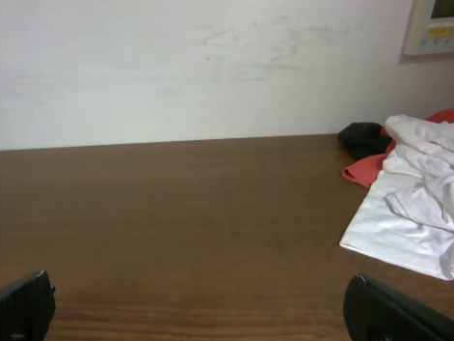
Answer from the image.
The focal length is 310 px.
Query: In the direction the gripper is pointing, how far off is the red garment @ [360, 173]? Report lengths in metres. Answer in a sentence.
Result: The remaining forward travel before the fingers are even with the red garment @ [360, 173] is 0.347 m.
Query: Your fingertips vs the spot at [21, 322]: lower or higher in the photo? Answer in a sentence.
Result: In the photo, the fingertips appear higher than the spot at [21, 322].
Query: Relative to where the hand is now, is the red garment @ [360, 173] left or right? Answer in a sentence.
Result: To line up with the red garment @ [360, 173], the gripper must shift right.
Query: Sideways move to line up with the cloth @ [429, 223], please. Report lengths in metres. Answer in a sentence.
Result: The lateral offset of the cloth @ [429, 223] from the gripper fingertips is 0.261 m to the right.
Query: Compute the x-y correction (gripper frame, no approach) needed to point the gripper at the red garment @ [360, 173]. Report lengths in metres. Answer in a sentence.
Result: Aligning the claw with the red garment @ [360, 173] in the gripper's frame takes 0.236 m to the right and 0.120 m down.
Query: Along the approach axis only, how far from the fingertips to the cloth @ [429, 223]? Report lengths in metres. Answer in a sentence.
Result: The approach-axis offset between the TCP and the cloth @ [429, 223] is 0.227 m.
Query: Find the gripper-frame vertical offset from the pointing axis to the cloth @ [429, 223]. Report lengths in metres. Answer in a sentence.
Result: The gripper's vertical error to the cloth @ [429, 223], expressed in its own frame, is 0.128 m down.
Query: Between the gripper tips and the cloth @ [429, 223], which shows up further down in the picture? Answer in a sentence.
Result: In the picture, the gripper tips appear further down.
